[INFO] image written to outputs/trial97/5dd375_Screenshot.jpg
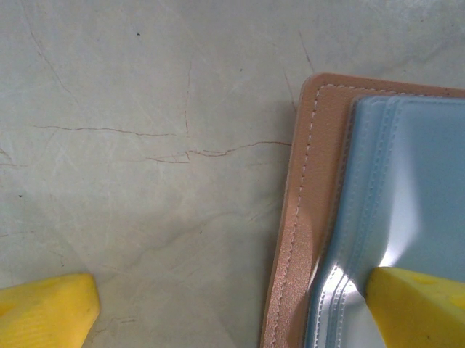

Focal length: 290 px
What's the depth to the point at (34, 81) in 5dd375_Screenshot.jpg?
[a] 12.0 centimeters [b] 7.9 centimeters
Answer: [b] 7.9 centimeters
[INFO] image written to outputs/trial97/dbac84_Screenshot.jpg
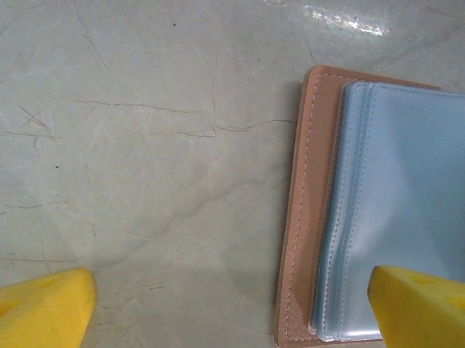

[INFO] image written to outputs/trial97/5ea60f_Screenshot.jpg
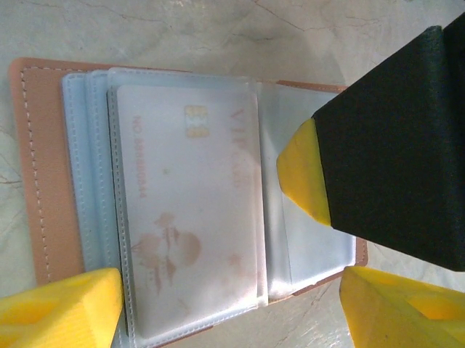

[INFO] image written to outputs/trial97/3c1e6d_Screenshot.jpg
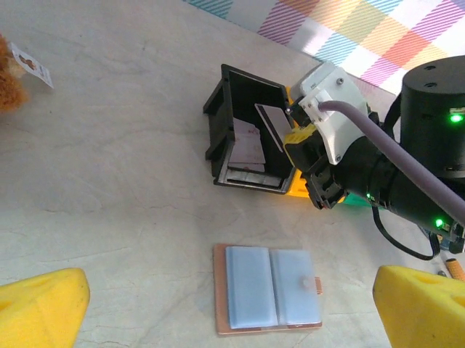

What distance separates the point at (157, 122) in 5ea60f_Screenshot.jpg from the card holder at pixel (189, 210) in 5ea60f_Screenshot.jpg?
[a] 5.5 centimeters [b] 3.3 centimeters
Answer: [b] 3.3 centimeters
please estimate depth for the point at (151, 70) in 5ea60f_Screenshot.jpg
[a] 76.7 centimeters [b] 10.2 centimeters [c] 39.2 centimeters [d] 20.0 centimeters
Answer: [b] 10.2 centimeters
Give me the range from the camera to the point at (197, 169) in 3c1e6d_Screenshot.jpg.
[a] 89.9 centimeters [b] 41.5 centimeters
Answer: [b] 41.5 centimeters
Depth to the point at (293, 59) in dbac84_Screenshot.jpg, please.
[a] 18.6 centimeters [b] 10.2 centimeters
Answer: [b] 10.2 centimeters
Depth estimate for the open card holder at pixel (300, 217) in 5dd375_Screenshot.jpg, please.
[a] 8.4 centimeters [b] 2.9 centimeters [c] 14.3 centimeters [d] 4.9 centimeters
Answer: [a] 8.4 centimeters
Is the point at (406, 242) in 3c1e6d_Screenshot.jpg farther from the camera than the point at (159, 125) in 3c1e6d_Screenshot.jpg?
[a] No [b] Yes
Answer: [b] Yes
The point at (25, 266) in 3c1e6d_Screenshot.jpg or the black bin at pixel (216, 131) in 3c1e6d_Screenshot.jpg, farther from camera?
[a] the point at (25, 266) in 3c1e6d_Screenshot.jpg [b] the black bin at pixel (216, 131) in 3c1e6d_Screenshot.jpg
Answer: [b] the black bin at pixel (216, 131) in 3c1e6d_Screenshot.jpg
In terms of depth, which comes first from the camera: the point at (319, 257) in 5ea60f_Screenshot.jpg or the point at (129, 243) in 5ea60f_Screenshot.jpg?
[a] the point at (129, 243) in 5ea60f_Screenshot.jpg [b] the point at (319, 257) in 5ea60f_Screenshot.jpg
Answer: [a] the point at (129, 243) in 5ea60f_Screenshot.jpg
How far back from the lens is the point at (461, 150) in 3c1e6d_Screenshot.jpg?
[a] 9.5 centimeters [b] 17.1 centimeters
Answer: [b] 17.1 centimeters
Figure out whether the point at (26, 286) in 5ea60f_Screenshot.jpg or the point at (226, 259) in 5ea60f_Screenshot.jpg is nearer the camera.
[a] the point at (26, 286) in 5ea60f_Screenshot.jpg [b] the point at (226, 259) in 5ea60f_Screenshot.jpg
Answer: [a] the point at (26, 286) in 5ea60f_Screenshot.jpg
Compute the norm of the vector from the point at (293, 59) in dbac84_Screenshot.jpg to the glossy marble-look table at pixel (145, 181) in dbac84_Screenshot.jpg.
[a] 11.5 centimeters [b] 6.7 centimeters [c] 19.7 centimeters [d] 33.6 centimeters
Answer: [b] 6.7 centimeters
